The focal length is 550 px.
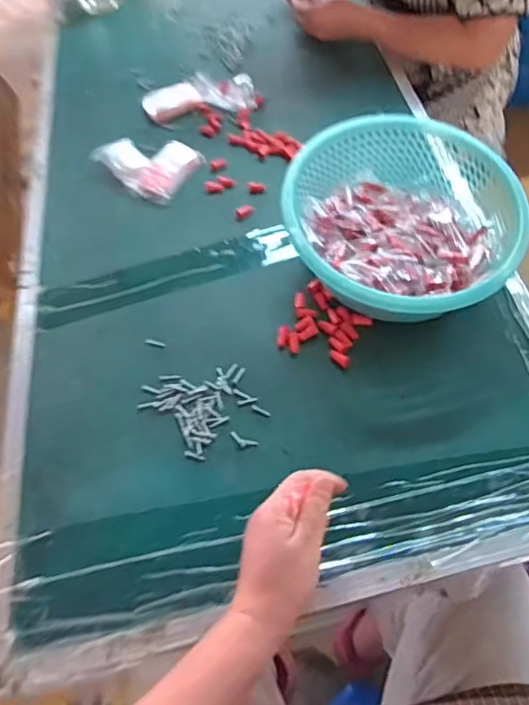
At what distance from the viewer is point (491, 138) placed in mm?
1097

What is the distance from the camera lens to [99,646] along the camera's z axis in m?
0.53

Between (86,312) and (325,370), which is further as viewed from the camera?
(86,312)

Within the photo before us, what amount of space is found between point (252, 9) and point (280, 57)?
120 millimetres

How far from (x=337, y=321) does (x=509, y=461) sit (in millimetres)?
231

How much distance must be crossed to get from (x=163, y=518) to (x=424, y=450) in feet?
0.88

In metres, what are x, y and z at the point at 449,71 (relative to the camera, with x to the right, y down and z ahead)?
(0.342, -0.520, 0.935)

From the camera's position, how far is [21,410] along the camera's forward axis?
2.094ft

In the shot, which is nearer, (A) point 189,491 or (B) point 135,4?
(A) point 189,491

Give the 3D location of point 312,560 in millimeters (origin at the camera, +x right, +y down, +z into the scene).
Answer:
(39, 157, 457)

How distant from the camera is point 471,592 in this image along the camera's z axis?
0.62m

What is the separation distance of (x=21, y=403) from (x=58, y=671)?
0.26 m

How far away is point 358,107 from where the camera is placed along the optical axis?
2.898 feet

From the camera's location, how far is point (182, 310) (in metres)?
0.72

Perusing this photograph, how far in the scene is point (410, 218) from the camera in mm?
652

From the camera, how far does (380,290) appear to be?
58.8 centimetres

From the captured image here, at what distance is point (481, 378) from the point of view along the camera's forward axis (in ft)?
1.99

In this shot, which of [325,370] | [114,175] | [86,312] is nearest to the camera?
[325,370]

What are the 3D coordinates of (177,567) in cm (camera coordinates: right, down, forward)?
(-7.8, 19.4, 55.8)

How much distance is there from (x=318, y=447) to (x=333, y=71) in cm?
70.0

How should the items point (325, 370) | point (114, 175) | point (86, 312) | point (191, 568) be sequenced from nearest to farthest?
point (191, 568) < point (325, 370) < point (86, 312) < point (114, 175)

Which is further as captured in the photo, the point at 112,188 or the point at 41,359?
the point at 112,188

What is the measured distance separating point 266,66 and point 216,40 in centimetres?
10.1
